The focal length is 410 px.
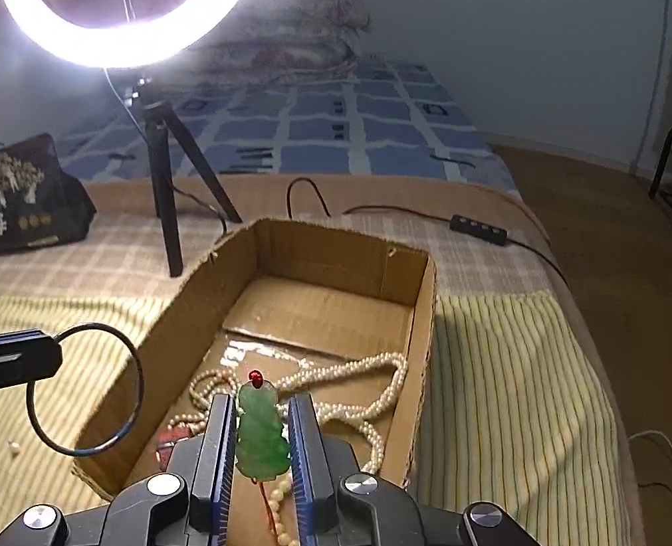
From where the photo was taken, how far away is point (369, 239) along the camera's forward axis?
33.8 centimetres

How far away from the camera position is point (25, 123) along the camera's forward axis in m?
0.699

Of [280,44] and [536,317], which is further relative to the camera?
[280,44]

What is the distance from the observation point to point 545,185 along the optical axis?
4.411 feet

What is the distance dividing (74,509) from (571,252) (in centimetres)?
122.2

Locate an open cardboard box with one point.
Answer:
(422, 318)

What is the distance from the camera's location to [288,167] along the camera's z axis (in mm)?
612

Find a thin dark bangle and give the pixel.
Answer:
(87, 391)

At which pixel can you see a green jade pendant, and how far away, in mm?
(261, 434), 114 mm

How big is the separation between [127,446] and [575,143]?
6.378ft

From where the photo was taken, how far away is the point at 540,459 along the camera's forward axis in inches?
9.65

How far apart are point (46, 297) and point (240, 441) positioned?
1.212 ft

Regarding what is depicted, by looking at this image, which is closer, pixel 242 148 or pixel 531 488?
pixel 531 488

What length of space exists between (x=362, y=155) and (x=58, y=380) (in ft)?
1.802

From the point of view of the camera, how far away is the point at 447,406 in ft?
0.925

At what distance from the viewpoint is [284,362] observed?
12.00 inches

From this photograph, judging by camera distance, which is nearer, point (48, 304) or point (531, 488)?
point (531, 488)

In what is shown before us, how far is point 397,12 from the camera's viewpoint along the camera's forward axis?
4.221 feet

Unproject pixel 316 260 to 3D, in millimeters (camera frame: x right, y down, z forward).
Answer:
(-17, -11, 363)

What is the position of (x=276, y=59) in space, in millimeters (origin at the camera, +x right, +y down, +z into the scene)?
(-135, -572, 980)
